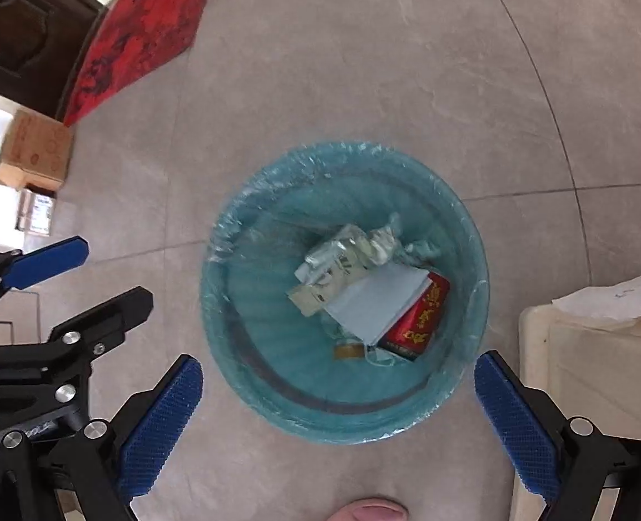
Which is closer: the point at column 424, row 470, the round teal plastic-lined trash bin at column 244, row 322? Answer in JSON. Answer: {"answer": "round teal plastic-lined trash bin at column 244, row 322"}
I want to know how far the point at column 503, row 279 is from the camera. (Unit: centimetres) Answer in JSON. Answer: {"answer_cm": 42.2}
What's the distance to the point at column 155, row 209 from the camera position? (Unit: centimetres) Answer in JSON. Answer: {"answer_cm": 67.9}
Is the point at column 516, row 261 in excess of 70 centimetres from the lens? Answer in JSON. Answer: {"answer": false}
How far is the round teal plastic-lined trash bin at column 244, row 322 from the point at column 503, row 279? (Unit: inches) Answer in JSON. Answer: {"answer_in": 13.5}
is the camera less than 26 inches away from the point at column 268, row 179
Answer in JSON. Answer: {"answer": true}
